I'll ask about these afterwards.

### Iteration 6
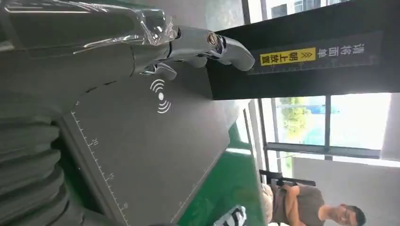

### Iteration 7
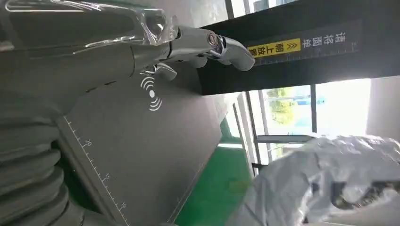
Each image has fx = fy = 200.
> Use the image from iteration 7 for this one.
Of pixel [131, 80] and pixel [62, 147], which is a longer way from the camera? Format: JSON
{"answer": "pixel [131, 80]"}
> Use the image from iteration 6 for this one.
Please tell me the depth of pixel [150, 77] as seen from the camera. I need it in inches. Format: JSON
{"answer_in": 12.6}
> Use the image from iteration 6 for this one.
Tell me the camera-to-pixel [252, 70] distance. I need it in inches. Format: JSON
{"answer_in": 16.3}
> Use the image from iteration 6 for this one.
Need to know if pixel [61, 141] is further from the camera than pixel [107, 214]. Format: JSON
{"answer": false}
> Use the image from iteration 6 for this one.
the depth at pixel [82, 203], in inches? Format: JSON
{"answer_in": 9.6}
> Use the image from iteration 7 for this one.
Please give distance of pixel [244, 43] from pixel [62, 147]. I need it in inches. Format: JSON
{"answer_in": 13.6}
